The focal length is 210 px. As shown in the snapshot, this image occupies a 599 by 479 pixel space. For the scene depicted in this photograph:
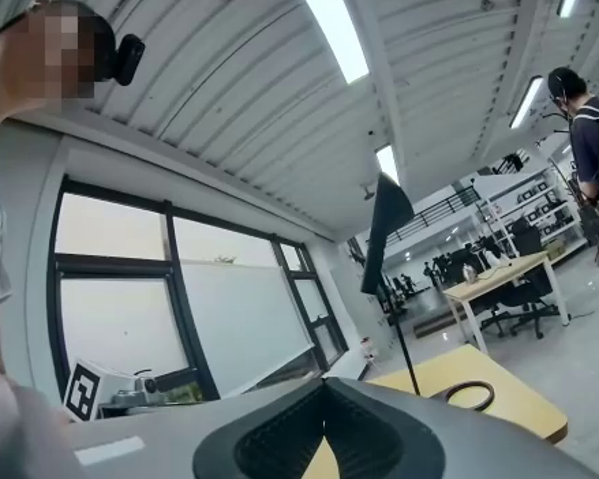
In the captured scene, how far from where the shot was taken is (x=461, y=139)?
9.590 feet

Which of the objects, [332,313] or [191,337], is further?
[332,313]

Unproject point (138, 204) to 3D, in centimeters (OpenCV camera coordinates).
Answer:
(-142.7, -35.9, 163.7)

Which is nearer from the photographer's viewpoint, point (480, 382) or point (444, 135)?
point (480, 382)

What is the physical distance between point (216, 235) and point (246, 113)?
131.5 cm

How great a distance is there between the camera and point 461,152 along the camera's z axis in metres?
3.249

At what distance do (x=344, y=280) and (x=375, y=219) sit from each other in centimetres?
308.4

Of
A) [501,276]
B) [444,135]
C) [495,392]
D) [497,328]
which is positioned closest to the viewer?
[495,392]

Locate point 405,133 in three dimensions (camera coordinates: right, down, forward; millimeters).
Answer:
(1429, -1542, 2564)

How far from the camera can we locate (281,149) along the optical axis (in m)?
2.273

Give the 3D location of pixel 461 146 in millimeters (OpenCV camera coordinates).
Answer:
(2949, -1883, 3106)

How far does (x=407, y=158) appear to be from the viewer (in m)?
3.113

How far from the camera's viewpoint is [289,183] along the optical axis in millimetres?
2856

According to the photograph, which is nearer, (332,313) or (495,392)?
(495,392)

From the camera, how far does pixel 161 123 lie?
1504 mm

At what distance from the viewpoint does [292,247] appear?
381.2 centimetres

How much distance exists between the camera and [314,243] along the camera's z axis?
3983mm

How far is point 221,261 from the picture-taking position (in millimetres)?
2206

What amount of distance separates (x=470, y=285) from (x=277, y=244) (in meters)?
2.658

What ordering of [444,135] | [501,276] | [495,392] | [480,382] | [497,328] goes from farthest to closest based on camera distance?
[444,135] → [497,328] → [501,276] → [480,382] → [495,392]

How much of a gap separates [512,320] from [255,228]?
375.6 cm

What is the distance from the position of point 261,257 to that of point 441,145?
348.9 cm

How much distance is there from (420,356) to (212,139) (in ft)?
11.928
